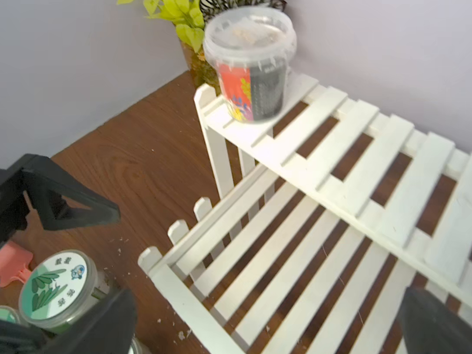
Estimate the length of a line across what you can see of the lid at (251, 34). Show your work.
Physical size: about 6.8 cm
Endpoints: (203, 41), (293, 28)
Size in the image = sqrt((293 - 203)^2 + (41 - 28)^2) = 91 px
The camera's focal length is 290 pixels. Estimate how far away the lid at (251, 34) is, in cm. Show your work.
Distance from the camera = focal length * physical size / size in the image = 290 * 6.8 / 91 = 21.7 cm
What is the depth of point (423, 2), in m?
0.444
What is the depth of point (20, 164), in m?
0.247
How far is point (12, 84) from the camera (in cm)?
56.8
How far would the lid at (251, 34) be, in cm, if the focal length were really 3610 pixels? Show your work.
Distance from the camera = focal length * physical size / size in the image = 3610 * 6.8 / 91 = 269.8 cm
